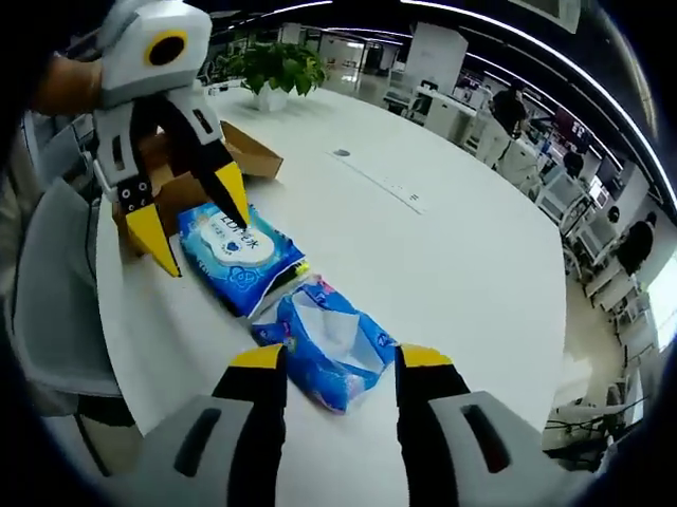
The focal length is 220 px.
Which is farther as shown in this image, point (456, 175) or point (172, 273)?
point (456, 175)

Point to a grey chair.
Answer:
(53, 296)

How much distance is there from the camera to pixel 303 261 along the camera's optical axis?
292 mm

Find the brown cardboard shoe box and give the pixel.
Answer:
[245,153]

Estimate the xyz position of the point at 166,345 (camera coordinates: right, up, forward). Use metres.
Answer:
(-0.206, -0.116, 0.187)

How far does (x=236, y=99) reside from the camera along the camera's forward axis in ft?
2.684

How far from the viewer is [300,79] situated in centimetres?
57.9

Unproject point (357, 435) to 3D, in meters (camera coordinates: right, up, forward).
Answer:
(0.018, -0.193, 0.170)

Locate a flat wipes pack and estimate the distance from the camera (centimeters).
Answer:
[235,251], 23.7 centimeters

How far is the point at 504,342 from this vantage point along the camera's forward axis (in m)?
0.254

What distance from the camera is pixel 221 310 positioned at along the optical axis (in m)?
0.235

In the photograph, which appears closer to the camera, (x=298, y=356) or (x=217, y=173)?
(x=217, y=173)

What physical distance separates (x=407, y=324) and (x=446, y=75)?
18.974ft

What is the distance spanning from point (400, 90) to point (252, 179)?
318.8 centimetres

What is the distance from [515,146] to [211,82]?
19.977 feet

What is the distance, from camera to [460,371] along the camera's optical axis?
0.226 metres

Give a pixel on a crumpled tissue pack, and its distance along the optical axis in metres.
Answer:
[330, 343], 0.171 metres

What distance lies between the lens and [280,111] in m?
0.705

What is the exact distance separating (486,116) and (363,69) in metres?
4.279

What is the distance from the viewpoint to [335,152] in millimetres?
517

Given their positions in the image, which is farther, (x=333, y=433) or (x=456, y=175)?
(x=456, y=175)

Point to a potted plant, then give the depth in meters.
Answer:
(277,66), 0.528 meters
